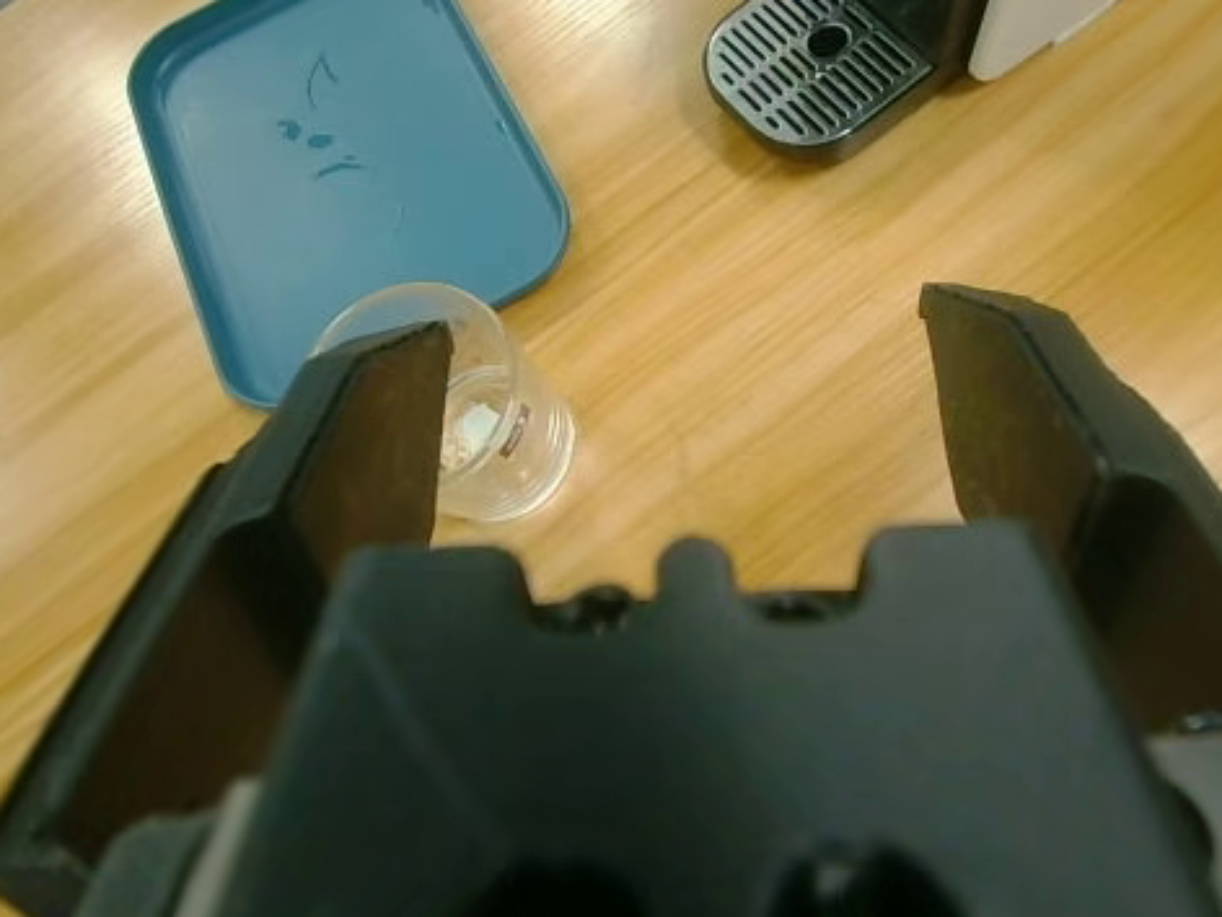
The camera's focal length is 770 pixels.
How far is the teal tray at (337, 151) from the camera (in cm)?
36.7
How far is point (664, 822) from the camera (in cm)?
4.3
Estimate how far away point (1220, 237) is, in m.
0.31
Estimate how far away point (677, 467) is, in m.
0.31
